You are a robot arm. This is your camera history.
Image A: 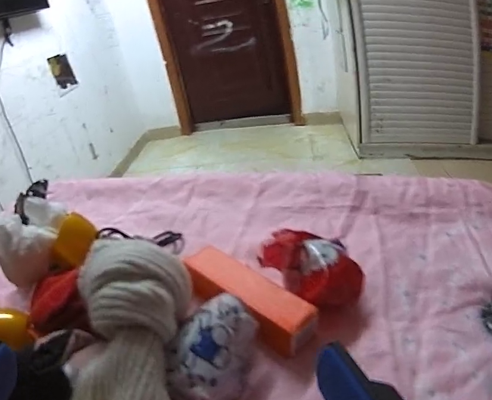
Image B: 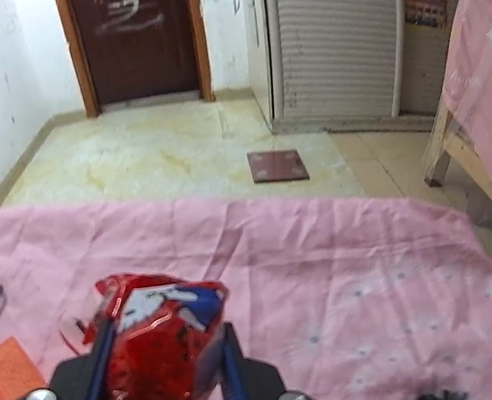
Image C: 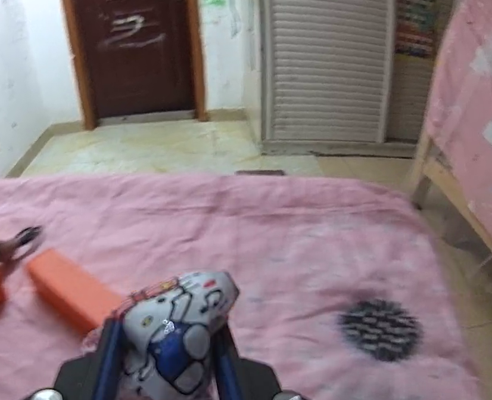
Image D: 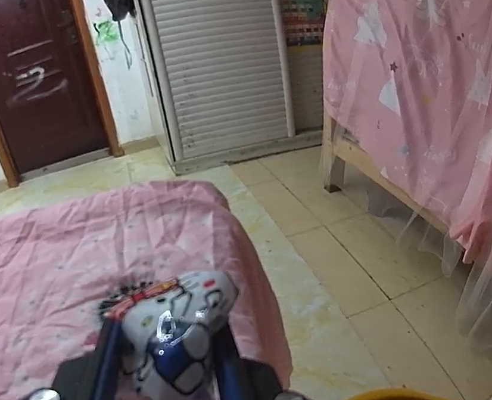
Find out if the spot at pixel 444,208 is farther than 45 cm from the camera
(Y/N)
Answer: Y
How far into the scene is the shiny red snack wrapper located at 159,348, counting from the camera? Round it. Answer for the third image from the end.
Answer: 9 cm
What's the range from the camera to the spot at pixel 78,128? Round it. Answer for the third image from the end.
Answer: 228 cm
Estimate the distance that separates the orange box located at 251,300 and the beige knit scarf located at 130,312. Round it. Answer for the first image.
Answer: 7 cm
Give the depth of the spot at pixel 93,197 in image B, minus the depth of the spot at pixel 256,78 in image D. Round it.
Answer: -44 cm
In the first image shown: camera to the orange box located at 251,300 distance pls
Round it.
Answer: 20 cm
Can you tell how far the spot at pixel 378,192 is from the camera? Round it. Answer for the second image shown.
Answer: 158 cm
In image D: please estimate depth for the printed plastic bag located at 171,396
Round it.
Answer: 9 cm
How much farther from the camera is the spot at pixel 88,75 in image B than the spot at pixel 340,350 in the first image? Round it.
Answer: 215 cm
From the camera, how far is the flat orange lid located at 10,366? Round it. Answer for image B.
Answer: 13 cm
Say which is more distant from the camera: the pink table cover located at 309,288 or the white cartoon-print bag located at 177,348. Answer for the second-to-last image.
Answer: the pink table cover
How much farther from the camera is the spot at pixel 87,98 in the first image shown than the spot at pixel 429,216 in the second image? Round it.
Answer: 169 cm
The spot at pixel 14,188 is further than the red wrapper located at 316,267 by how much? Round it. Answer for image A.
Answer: 106 cm
